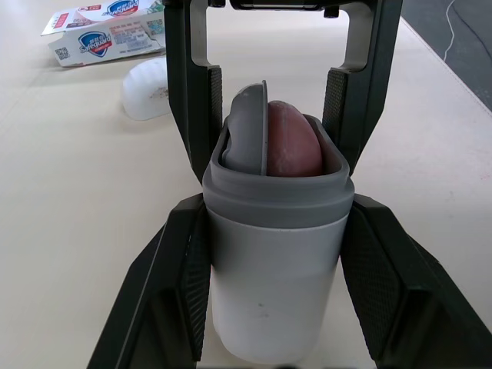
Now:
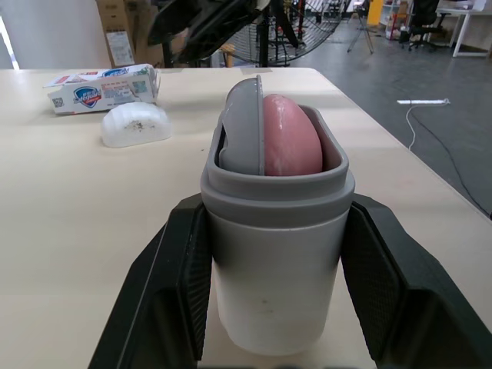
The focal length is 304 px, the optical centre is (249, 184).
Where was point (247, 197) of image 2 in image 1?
moved
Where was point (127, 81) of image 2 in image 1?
[140, 21]
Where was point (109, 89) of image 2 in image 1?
[120, 33]
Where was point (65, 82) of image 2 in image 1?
[66, 26]
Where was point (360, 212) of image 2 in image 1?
on the gripper
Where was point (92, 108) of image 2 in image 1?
[103, 57]
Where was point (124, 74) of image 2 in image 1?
[135, 11]
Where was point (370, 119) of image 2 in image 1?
[439, 66]
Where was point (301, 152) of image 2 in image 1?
moved
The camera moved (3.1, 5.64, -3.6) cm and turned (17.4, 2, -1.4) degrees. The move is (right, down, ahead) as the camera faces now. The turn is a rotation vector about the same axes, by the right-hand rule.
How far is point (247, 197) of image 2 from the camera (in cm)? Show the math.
Same point in image 1: it moved, so can't triangulate
Depth ≈ 7.1 cm
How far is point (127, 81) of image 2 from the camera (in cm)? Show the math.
Same point in image 1: (140, 21)
Lens distortion: small
Corrected for the turn = (140, 21) rotated by (-17.4, -2, 1.4) degrees = (143, 122)
Shift in y = 122 - 81 = 41 px
Pixels from centre = 122 - 184 = -62 px
Depth = (focal length * move down - pixels from centre * move ahead) / shift = (304 * 5.64 - (-62) * (-3.6)) / 41 = (1714.56 - 223.2) / 41 = 1491.36 / 41 = 36.4 cm
